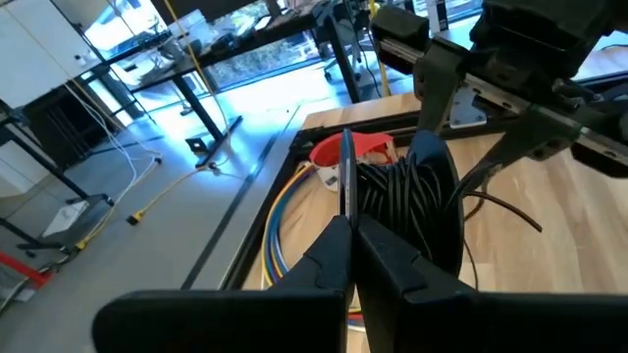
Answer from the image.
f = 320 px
- Tell me: point x=264, y=43 or point x=26, y=70, which is nearer the camera?
- Point x=264, y=43.
- Between point x=26, y=70 and point x=78, y=163, what's the distance, in centimetres?
- 116 cm.
- How far apart are point x=144, y=267 and point x=394, y=128 in real space, point to point, in centimetres?
- 194 cm.
- depth of point x=394, y=128
Answer in centimetres.
- 56 cm.
- How far off is point x=144, y=267 from whoever took this picture, in centimetres?
- 194 cm.
